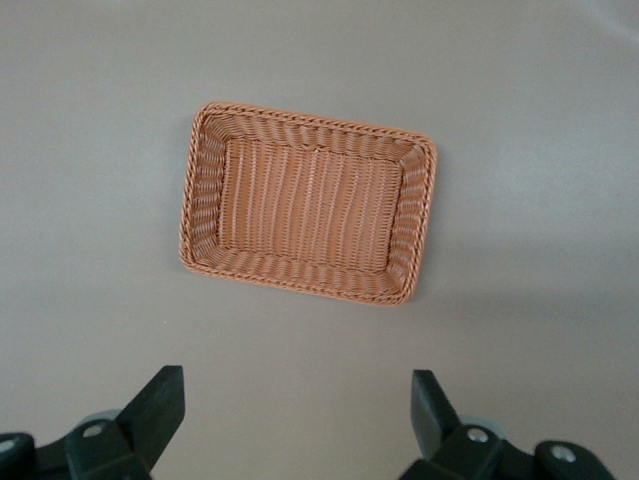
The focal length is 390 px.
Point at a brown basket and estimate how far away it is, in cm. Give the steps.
Pixel: (310, 204)
Edge pixels: (186, 184), (427, 223)
Size in pixels = sqrt((427 - 186)**2 + (223 - 184)**2) = 244 px
Real size ~ 34.4 cm
Distance from the camera = focal length * real size / size in pixels = 390 * 34.4 / 244 = 55.0 cm
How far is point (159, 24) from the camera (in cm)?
58.6
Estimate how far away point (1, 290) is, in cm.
63.8
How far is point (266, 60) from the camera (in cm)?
58.4
